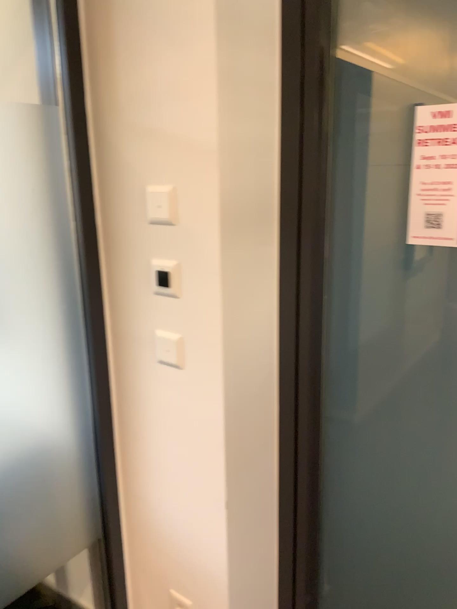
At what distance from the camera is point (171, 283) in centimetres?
123

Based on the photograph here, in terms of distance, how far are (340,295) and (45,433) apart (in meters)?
1.99

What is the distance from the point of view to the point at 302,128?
1240mm

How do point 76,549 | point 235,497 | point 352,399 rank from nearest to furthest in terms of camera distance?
point 235,497 < point 76,549 < point 352,399

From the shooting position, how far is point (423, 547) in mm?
2211

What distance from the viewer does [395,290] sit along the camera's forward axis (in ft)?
11.6

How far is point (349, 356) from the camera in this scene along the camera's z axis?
3.19 m

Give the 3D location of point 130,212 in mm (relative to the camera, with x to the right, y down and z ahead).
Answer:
(-248, -221, 1312)

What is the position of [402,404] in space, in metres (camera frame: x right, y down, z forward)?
(1.21, 0.74, 3.53)

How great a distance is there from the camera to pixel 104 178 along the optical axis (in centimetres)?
134

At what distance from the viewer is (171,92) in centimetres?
113

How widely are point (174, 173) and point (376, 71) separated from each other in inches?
80.2

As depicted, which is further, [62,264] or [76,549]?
[76,549]

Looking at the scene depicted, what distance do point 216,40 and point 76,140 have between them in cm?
46

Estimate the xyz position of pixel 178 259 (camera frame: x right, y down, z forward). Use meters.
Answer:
(-0.12, -0.09, 1.20)

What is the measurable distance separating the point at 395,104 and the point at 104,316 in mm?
2383

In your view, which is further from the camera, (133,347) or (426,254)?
(426,254)

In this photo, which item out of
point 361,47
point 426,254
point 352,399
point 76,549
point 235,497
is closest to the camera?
point 235,497

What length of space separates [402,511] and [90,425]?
1.68 metres

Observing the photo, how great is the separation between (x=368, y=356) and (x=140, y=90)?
8.29ft

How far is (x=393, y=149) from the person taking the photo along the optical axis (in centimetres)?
301

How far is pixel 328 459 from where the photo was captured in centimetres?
288

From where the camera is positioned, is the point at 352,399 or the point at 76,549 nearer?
the point at 76,549
